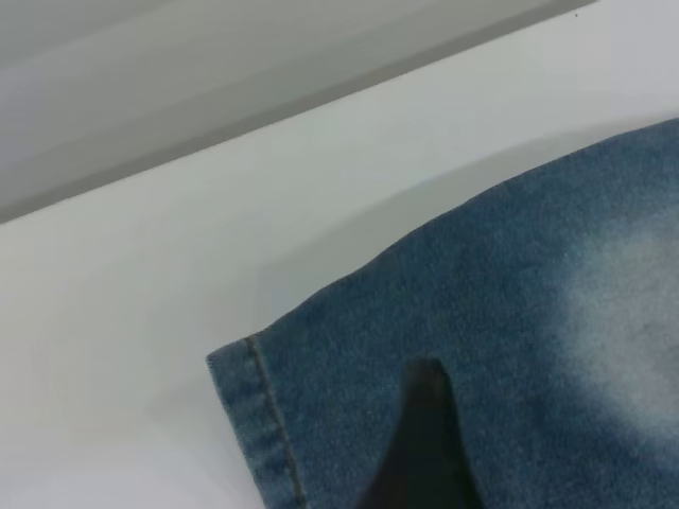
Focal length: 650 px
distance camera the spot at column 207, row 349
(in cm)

Around 27.4 cm

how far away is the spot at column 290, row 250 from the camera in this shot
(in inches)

Around 11.4 in

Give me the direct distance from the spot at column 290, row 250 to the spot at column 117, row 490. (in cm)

Around 11.9 cm

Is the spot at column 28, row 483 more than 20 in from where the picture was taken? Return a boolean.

False

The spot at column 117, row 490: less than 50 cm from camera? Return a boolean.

True

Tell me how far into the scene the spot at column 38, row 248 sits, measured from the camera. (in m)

Around 0.291 m

